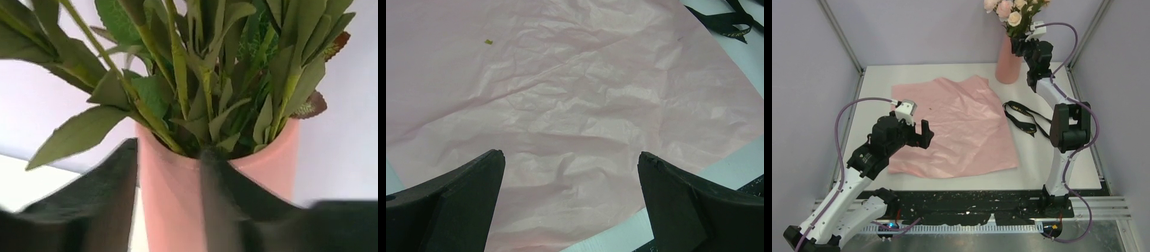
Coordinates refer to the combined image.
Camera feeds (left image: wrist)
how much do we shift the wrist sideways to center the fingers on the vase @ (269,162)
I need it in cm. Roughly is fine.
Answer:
Right by 5 centimetres
